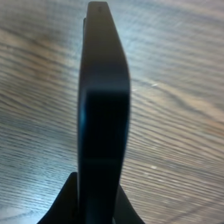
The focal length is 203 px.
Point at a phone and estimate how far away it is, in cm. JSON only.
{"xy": [103, 106], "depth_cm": 4.6}
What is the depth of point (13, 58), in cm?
16.9
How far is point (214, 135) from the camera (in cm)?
21.6
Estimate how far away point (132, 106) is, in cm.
19.5
